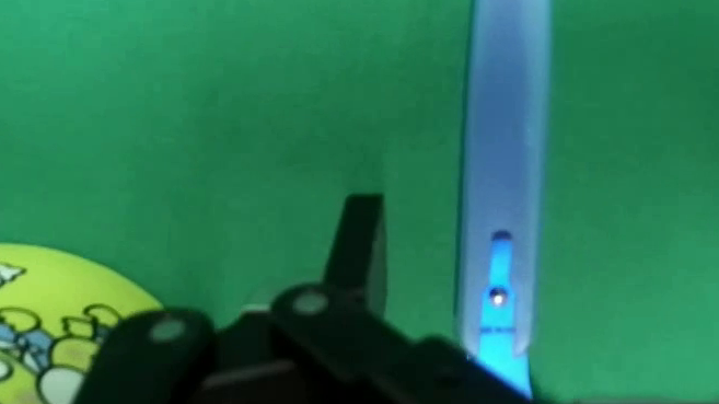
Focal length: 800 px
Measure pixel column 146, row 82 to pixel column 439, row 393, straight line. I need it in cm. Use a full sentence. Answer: Pixel column 146, row 82 and pixel column 439, row 393 sit about 9.9 centimetres from each other.
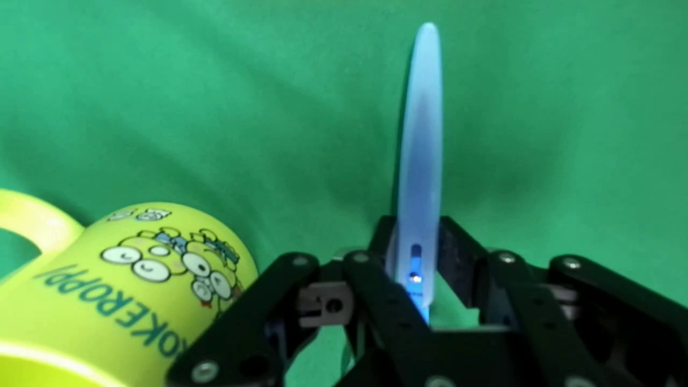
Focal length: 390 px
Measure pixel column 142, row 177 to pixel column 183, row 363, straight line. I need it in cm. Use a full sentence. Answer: Pixel column 142, row 177 and pixel column 183, row 363 sit about 11.0 centimetres from each other.
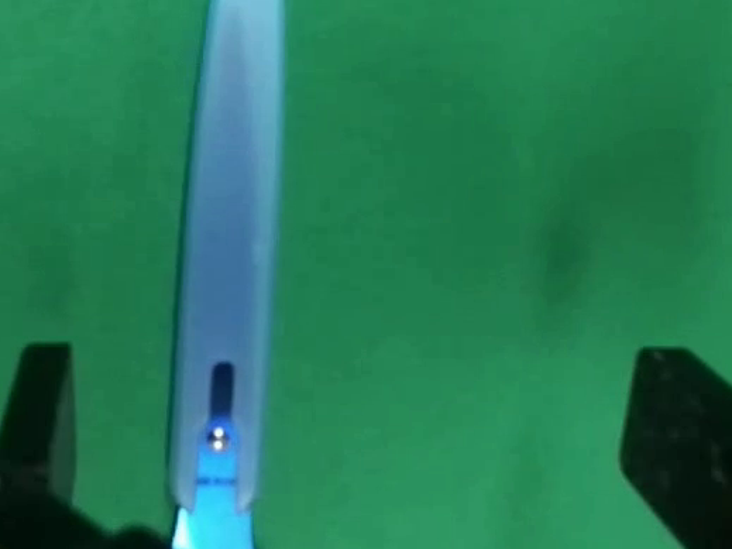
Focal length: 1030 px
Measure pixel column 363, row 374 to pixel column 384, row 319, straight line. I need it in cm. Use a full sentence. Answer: Pixel column 363, row 374 and pixel column 384, row 319 sit about 1.1 centimetres from each other.
